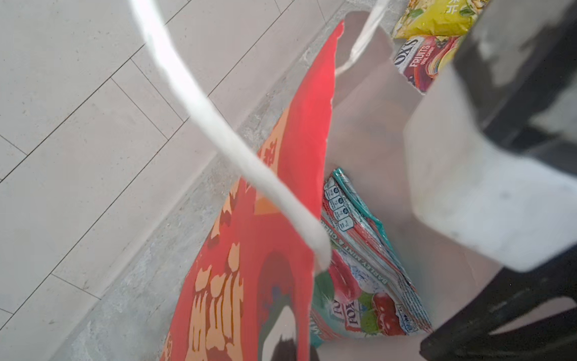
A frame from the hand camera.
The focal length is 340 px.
far object the spot at 252,322 vs the spot at 430,68	spot at 430,68
the spot at 322,10 observed depth (m)	0.699
proximity winner the spot at 236,1 vs the spot at 101,46	spot at 101,46
